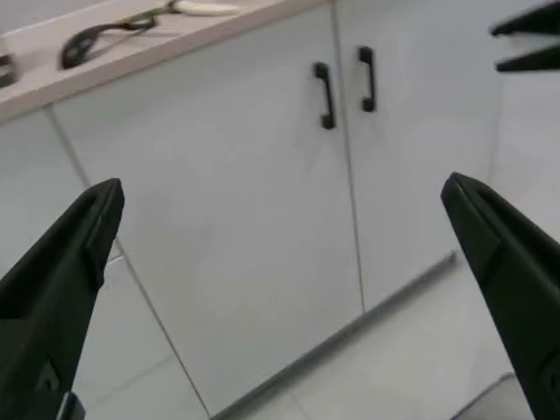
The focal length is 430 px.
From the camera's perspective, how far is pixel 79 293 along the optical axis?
9.8 cm

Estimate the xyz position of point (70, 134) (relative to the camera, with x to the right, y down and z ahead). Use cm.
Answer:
(-24.0, -8.6, 47.5)

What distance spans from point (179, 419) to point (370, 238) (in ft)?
1.63

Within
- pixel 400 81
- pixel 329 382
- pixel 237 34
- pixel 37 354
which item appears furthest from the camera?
pixel 329 382

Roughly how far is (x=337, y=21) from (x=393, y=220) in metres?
0.41

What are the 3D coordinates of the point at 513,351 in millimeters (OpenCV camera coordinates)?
(55, 33, 102)

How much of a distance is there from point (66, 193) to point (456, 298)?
3.086 ft

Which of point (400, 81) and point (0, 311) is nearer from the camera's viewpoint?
point (0, 311)

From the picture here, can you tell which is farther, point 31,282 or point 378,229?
point 378,229

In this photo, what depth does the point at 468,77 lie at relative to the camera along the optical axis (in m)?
0.82

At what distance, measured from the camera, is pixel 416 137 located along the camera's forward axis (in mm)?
811

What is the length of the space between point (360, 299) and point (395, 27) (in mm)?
535

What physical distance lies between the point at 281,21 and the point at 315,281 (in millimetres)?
463

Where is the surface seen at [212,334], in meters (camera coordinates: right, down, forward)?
(-0.116, 0.214, 0.721)

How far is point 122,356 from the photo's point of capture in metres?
0.63

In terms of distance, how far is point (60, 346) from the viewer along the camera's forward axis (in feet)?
0.28

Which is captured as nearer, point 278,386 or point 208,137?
point 208,137

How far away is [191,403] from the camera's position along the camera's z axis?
0.76 meters

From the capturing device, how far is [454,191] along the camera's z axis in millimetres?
129

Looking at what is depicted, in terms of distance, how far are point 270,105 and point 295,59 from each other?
7.3cm

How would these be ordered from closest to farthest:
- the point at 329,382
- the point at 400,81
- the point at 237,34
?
the point at 237,34 < the point at 400,81 < the point at 329,382

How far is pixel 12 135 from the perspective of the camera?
0.44 m

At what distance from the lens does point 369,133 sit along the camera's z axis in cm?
74.3
